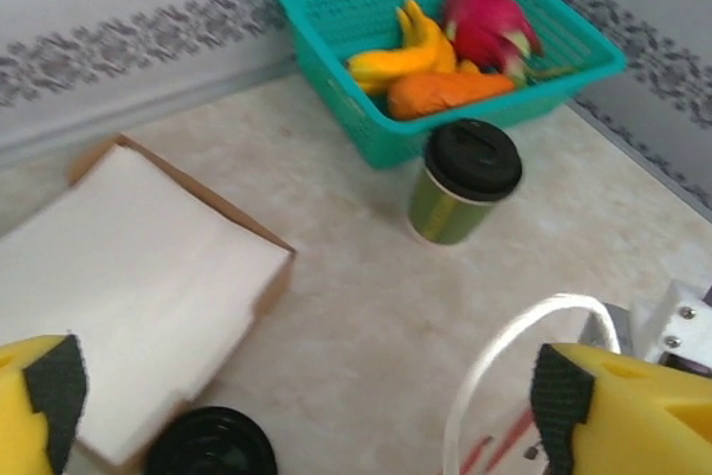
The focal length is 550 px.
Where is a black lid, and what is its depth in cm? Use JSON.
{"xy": [213, 453], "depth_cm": 37.8}
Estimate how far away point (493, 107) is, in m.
0.549
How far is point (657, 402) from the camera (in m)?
0.070
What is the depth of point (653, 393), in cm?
7.2
